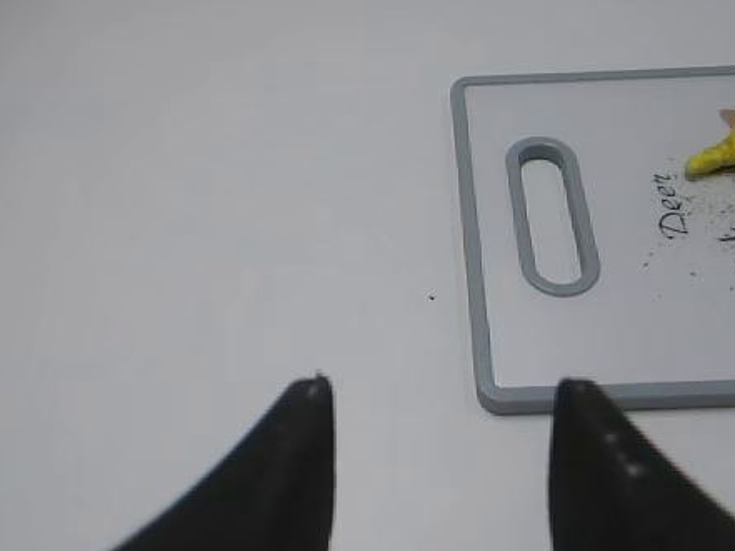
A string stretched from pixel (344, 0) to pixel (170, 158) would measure 17.9 cm.
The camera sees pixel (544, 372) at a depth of 37.5 cm.
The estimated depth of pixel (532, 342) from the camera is 38.5 cm.
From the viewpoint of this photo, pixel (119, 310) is 42.1 cm away.
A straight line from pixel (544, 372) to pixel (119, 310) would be 21.1 cm long.
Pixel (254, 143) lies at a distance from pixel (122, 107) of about 9.3 cm.
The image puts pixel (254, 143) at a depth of 48.7 cm.
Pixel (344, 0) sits 56.9 cm from the camera.
